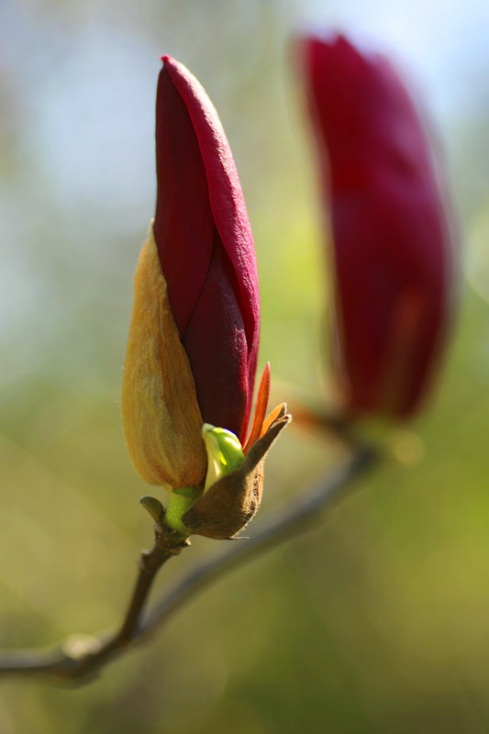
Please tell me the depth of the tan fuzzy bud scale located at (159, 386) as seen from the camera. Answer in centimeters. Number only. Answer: 14.6
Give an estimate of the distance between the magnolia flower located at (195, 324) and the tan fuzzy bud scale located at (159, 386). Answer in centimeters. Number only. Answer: 0.9
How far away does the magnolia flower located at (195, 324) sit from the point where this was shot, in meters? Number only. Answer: 0.145
